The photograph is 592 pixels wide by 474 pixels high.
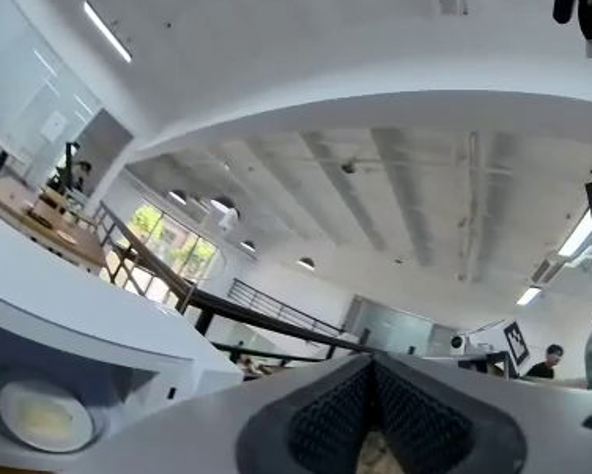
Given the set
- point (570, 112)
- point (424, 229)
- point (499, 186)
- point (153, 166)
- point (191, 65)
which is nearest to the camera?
point (570, 112)

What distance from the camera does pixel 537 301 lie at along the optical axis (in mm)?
3496

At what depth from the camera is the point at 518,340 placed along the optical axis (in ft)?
0.652

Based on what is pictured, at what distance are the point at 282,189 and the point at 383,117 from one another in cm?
483.6

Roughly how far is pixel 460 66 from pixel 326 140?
307.4 centimetres

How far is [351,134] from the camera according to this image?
331.7cm

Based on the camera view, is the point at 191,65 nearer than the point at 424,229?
Yes

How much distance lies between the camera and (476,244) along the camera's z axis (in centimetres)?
349.1

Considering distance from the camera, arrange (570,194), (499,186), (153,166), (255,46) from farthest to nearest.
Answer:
(153,166), (255,46), (499,186), (570,194)

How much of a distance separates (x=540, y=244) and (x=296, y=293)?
231.58 inches

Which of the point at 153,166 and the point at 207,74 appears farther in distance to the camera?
the point at 153,166

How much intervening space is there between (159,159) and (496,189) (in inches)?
296.40

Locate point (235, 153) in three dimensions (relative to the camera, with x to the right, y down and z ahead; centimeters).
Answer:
(-136.8, -180.0, 520.5)

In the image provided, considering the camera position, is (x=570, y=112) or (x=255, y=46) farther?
(x=255, y=46)

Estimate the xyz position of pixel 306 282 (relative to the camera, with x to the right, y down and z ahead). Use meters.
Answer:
(0.266, 1.297, 6.769)

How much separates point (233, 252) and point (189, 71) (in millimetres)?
5063

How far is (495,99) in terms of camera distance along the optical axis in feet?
2.074

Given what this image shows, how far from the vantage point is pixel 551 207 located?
1.913 m

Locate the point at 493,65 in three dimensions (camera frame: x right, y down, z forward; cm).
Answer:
(84.5, -81.7, 69.8)

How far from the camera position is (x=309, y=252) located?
704.1 cm

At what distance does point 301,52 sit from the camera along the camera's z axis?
7.974 ft

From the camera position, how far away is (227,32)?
267.4 centimetres

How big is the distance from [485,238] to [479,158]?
7.231 ft
